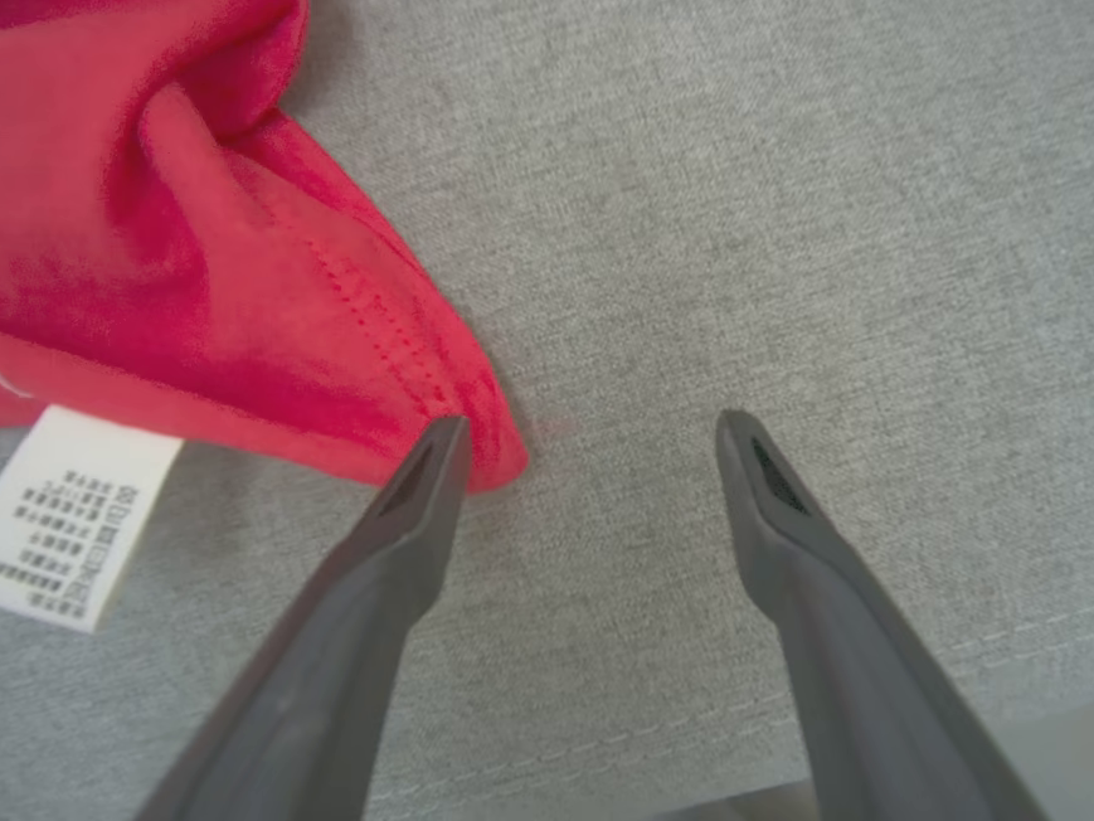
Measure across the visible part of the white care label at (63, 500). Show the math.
Physical size ~ 3.3 cm
Opposite edges: (12, 610), (101, 419)
Apparent size = sqrt((101 - 12)**2 + (610 - 419)**2) = 211 px
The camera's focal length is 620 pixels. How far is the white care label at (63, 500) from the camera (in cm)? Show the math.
Depth = focal length * physical size / apparent size = 620 * 3.3 / 211 = 9.7 cm
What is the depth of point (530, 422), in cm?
11.9
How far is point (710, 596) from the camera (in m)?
0.117
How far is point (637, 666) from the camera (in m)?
0.117
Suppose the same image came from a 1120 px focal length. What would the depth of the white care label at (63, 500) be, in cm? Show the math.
Depth = focal length * physical size / apparent size = 1120 * 3.3 / 211 = 17.5 cm
